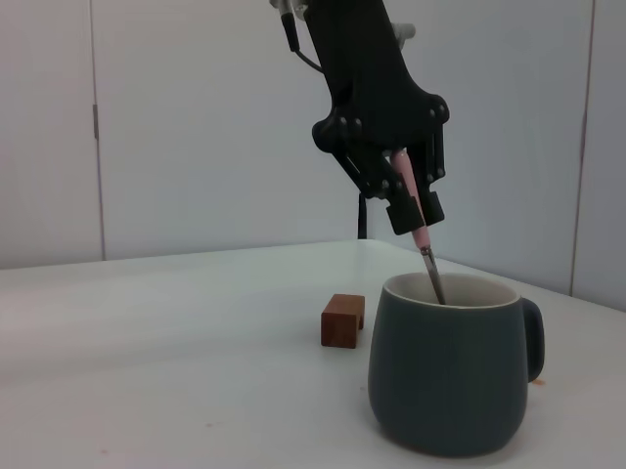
In three-dimensional space, how far apart are the pink spoon near <421, 236> and pixel <89, 99> in inches? Round it. Say it as you would aloud.
Twenty-three inches
Who's closer to the camera, the pink spoon near <421, 236> or pixel <604, 235>?
The pink spoon near <421, 236>
Depth check: is pixel <257, 149> in front of pixel <592, 35> from the camera's point of view? Answer yes or no.
No
How much distance lies between pixel <257, 149> and pixel <584, 126>, point to point in inches? Round it. Say it as you would aloud.
Eighteen inches
Would you say pixel <271, 96> sits under 70 inches away from the camera? Answer yes or no.
Yes
